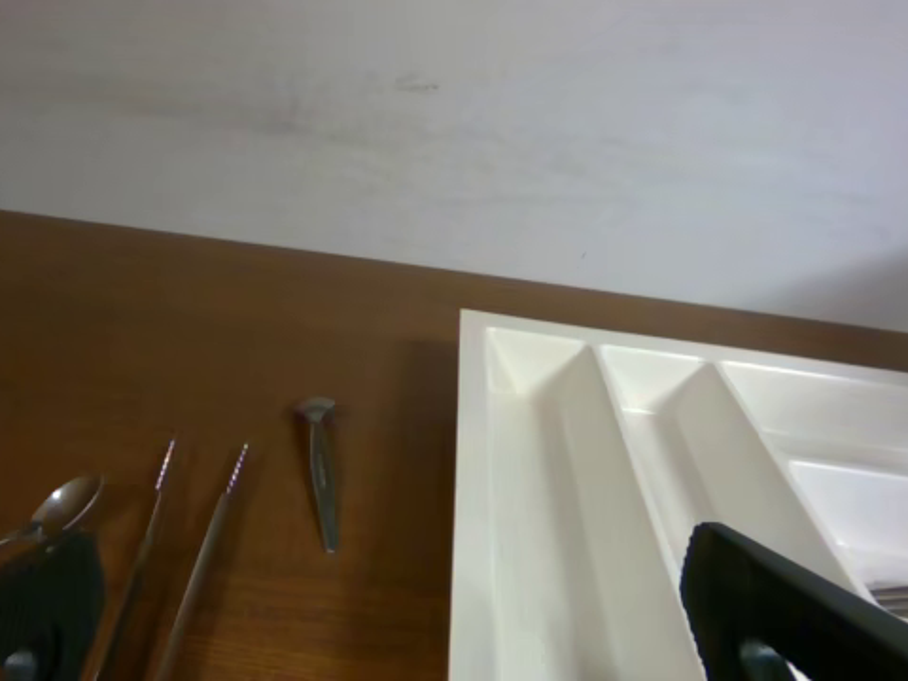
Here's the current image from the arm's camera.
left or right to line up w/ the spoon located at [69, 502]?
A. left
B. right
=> A
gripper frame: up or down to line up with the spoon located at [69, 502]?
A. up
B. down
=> B
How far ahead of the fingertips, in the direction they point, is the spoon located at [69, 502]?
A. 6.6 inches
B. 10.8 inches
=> A
